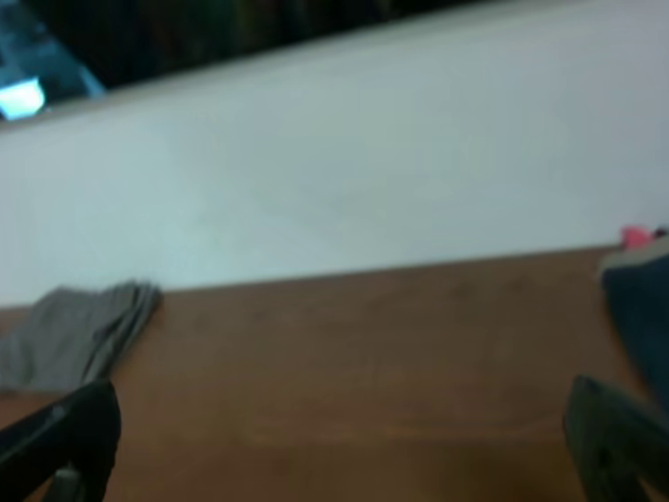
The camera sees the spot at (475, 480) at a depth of 45.0 cm.
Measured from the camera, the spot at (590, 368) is 52.5 cm away.
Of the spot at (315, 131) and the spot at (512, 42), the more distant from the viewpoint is the spot at (315, 131).
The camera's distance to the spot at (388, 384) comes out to 58.1 cm.
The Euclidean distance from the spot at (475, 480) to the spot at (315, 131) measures 50.0 cm.
